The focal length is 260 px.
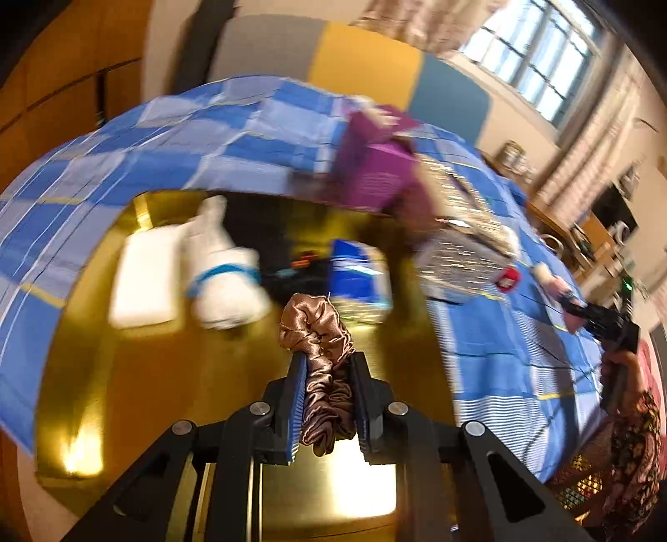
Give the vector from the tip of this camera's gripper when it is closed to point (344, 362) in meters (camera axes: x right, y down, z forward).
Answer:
(0.008, -0.003, -0.017)

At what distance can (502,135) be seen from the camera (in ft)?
3.344

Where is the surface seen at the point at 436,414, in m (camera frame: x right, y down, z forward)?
(0.079, 0.089, 0.159)

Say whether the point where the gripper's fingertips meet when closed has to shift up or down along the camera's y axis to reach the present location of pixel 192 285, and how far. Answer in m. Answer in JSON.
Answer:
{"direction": "up", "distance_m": 0.039}

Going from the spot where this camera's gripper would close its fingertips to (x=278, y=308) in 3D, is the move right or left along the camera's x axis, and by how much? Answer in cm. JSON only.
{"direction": "left", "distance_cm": 4.1}

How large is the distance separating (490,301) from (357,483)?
0.297 meters

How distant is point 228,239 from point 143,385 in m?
0.136

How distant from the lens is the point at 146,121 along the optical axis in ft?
1.353

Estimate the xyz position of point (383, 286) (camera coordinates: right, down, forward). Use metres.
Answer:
(0.048, -0.005, 0.221)

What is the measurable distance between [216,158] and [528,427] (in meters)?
0.553

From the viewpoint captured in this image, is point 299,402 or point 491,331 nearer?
point 299,402

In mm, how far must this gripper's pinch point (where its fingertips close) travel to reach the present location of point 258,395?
74

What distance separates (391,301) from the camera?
0.242 meters

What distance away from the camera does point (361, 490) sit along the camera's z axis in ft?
0.463

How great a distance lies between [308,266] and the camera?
0.202 m

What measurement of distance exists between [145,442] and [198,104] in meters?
0.719

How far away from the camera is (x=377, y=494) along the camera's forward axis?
141mm

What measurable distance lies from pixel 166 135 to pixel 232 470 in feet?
1.834

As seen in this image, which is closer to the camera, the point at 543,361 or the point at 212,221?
the point at 212,221

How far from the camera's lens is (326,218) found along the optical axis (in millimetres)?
246

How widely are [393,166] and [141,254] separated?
0.817ft

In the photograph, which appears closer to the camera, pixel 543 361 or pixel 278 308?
pixel 278 308

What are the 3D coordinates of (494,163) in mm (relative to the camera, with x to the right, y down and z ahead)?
(877, -674, 1022)

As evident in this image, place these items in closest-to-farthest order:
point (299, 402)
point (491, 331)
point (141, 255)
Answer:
point (299, 402), point (141, 255), point (491, 331)

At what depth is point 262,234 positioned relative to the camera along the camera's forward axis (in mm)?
208

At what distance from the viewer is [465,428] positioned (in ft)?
0.200

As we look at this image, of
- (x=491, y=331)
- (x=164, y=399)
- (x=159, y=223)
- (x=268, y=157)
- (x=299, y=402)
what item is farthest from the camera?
(x=268, y=157)
